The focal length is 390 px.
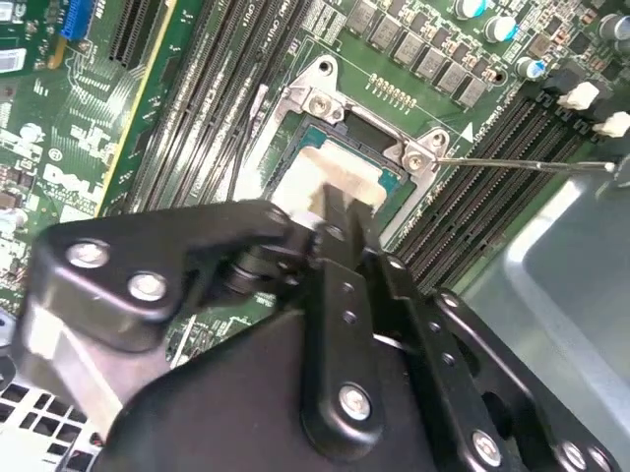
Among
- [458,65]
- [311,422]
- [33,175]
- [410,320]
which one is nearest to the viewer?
[311,422]

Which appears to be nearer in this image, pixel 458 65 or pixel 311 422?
pixel 311 422

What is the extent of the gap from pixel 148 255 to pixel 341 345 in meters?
0.04

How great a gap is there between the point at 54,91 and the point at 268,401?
0.519 ft

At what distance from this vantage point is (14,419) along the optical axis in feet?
0.75

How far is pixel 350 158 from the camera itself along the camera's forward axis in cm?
16.2

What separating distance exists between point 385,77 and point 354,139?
0.03 m

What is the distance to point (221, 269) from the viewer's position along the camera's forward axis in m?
0.11

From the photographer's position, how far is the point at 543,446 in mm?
80

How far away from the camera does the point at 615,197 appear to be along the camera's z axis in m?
0.16

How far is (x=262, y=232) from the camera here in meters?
0.10

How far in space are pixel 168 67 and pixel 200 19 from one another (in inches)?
0.89

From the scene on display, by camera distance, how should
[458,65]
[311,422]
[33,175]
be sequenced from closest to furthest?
1. [311,422]
2. [458,65]
3. [33,175]

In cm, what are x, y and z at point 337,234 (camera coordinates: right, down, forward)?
(0.8, 0.0, 12.5)

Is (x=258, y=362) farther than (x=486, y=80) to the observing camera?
No

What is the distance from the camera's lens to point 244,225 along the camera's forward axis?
0.10m

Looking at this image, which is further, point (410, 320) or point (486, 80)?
point (486, 80)

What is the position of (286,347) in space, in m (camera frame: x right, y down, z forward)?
(-0.005, 0.022, 0.076)

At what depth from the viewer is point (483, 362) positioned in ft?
0.33

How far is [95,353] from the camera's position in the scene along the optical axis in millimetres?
62

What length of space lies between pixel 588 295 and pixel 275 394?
140 mm

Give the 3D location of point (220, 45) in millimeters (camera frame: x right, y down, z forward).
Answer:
(-35, -71, 147)

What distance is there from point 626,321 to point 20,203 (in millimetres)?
251
